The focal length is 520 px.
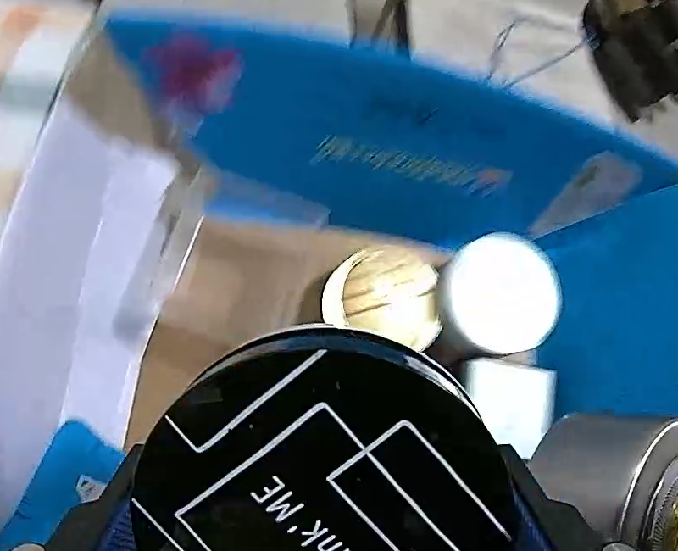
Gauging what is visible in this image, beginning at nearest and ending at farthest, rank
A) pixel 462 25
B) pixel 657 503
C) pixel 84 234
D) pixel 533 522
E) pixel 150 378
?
pixel 533 522 < pixel 657 503 < pixel 84 234 < pixel 150 378 < pixel 462 25

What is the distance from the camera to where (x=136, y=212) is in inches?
9.78

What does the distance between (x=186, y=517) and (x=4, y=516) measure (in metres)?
0.14

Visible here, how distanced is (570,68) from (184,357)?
2.967 feet

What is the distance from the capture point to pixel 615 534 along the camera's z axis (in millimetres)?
115

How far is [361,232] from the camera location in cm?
30.6

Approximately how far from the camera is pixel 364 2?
42.19 inches

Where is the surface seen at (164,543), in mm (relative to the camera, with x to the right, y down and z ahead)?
(-32, 49, 83)

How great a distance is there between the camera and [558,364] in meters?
0.30

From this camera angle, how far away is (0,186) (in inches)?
10.52

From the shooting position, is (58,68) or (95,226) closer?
(95,226)

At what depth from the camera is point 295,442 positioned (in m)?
0.08

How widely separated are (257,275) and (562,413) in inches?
7.80

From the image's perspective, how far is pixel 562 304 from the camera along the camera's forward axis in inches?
11.95

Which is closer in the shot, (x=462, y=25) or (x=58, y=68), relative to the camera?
(x=58, y=68)

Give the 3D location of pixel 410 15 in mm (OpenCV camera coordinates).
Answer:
(124, -443, 801)

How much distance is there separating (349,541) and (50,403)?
0.18 m
